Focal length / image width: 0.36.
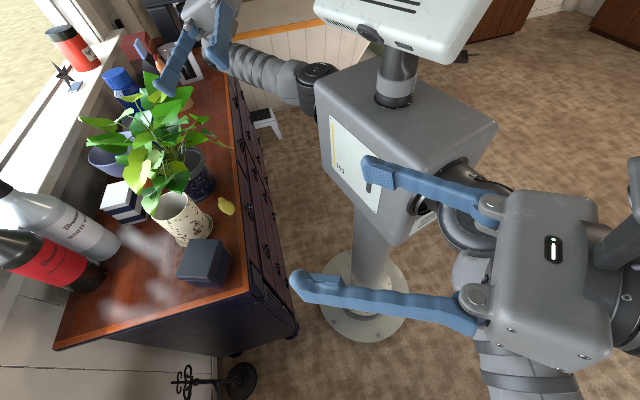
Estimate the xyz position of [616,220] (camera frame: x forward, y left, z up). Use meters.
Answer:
(1.644, -1.972, -0.136)

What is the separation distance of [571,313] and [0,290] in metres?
0.819

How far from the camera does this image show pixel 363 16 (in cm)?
31.0

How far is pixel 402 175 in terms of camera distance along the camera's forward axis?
23.5 cm

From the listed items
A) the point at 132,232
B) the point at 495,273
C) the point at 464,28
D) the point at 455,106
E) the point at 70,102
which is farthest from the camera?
the point at 70,102

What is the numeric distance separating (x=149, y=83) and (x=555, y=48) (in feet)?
14.085

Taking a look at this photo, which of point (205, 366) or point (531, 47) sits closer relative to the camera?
point (205, 366)

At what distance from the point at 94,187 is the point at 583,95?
12.571ft

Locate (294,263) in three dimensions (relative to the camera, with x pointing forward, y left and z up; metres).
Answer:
(1.653, 0.171, -0.425)

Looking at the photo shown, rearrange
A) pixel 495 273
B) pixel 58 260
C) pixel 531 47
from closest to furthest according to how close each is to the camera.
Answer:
pixel 495 273
pixel 58 260
pixel 531 47

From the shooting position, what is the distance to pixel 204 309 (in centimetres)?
67.0

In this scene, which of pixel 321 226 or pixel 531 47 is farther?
pixel 531 47

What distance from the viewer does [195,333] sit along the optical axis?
0.814 meters

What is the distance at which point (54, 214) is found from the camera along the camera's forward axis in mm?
501

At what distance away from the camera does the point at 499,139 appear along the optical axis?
216.5 cm

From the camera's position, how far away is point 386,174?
0.791 feet

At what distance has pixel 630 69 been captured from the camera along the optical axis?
260.0 cm

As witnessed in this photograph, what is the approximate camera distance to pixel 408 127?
40.2 cm

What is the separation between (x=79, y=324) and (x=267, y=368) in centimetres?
103.3

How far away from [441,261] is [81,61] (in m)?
2.015

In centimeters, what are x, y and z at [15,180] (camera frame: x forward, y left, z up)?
(62.0, 76.4, 4.9)

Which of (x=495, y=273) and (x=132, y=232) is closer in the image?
(x=495, y=273)

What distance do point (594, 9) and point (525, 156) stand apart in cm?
326.0
